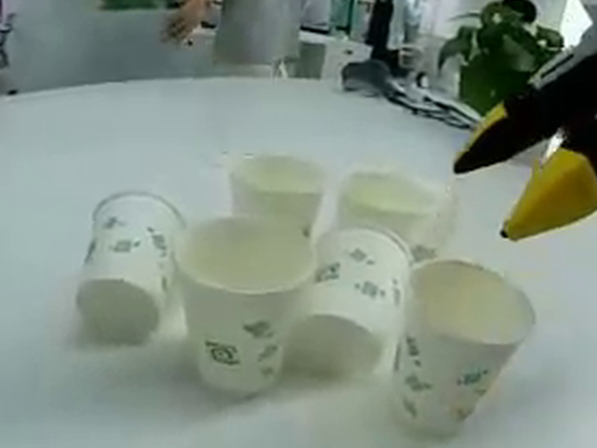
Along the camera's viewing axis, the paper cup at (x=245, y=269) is 0.249 metres out.
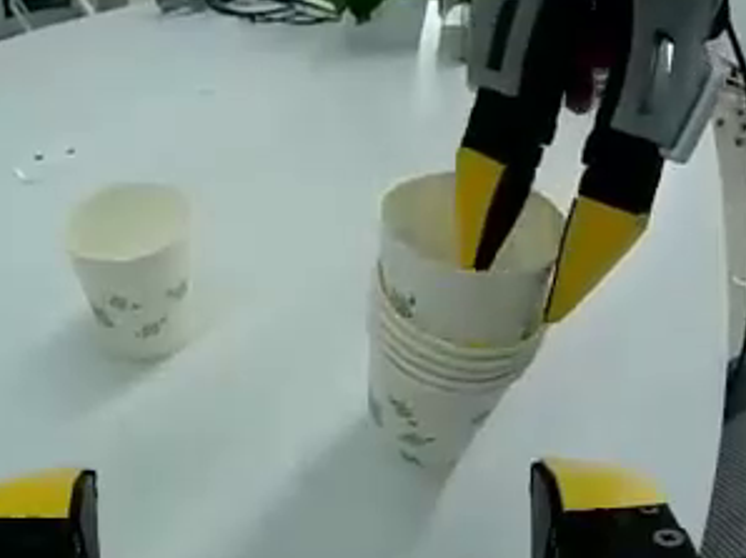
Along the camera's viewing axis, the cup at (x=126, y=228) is 0.264 metres out.
